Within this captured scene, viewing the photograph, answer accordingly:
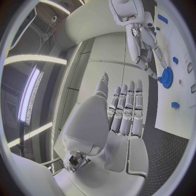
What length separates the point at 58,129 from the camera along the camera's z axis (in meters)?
1.690

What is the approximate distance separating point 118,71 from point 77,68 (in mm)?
1525

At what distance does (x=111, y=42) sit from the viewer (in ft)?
3.525

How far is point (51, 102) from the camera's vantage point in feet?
4.549

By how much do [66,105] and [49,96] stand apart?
0.647m

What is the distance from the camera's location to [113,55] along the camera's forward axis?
3.331 feet

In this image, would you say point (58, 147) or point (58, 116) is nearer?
point (58, 147)

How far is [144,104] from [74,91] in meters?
1.879

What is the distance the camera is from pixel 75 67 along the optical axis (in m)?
1.873

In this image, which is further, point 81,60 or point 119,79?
point 81,60

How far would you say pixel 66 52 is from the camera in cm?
156.3

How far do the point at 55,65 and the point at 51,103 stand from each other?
38.19 inches

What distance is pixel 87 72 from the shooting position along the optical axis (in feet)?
3.862

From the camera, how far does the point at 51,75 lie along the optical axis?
1.300 m

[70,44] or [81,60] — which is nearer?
[70,44]

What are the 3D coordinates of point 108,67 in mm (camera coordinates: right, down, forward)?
(187, -483, 1021)

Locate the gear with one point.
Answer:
(166,77)

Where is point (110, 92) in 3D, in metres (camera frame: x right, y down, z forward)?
(0.199, -0.084, 0.945)
